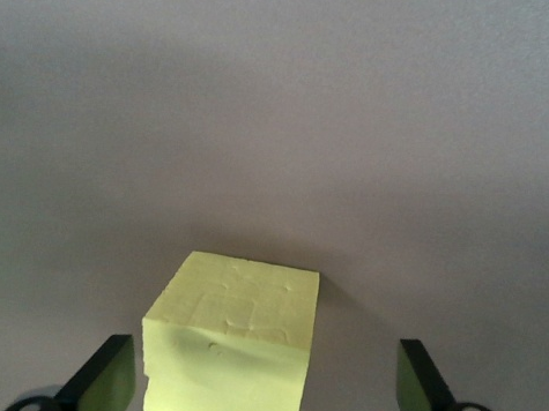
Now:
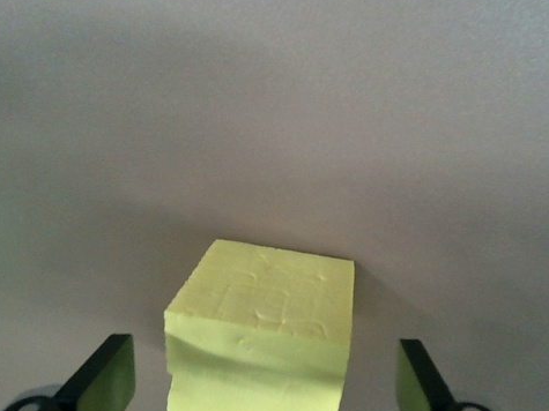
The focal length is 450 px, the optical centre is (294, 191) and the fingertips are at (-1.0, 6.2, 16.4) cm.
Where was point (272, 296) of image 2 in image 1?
[241, 304]
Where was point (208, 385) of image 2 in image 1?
[182, 386]
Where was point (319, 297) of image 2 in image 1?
[284, 306]
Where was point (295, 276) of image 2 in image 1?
[264, 286]
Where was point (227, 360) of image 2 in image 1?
[199, 364]
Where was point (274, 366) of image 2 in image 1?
[241, 369]
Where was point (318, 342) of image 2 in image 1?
[281, 347]
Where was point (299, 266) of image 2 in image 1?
[268, 277]
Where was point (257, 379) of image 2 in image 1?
[226, 381]
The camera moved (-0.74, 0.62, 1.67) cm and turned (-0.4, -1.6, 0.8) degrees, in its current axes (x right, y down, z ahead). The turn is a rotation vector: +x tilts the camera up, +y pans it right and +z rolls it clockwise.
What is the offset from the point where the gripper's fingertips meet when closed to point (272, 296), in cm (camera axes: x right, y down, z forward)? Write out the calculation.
Match in image 1: (241, 304)
Lens distortion: small
Corrected for the turn = (241, 304) rotated by (0.4, 1.6, -0.8) degrees = (255, 301)
Shift in x = 255 - 272 = -17 px
Pixels from centre = 255 - 294 = -39 px
Depth = (focal length · move right - pixels from centre · move ahead) / shift = (450 · (-0.74) - (-39) · 1.67) / (-17) = (-333 - (-65.13)) / (-17) = -267.87 / (-17) = 15.8 cm
Right of the camera = (x - centre x) · depth / focal length = (272 - 294) · 15.8 / 450 = -0.8 cm
Down from the camera = (y - centre y) · depth / focal length = (296 - 191) · 15.8 / 450 = 3.7 cm
From the fingertips = (right, down, depth) - fingertips = (-0.8, 3.7, 15.8) - (-1.0, 6.2, 16.4) = (0.2, -2.5, -0.6) cm
Is that point where the fingertips would close? no
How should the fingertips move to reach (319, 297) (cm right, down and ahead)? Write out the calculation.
Match in image 1: (284, 306)
Lens distortion: small
Corrected for the turn = (284, 306) rotated by (0.4, 1.6, -0.8) degrees = (298, 303)
Shift in x = 298 - 319 = -21 px
Pixels from centre = 298 - 294 = 4 px
Depth = (focal length · move right - pixels from centre · move ahead) / shift = (450 · (-0.74) - 4 · 1.67) / (-21) = (-333 - 6.68) / (-21) = -339.68 / (-21) = 16.2 cm
Right of the camera = (x - centre x) · depth / focal length = (319 - 294) · 16.2 / 450 = 0.9 cm
Down from the camera = (y - centre y) · depth / focal length = (297 - 191) · 16.2 / 450 = 3.8 cm
From the fingertips = (right, down, depth) - fingertips = (0.9, 3.8, 16.2) - (-1.0, 6.2, 16.4) = (1.9, -2.4, -0.2) cm
Is that point where the fingertips would close? no
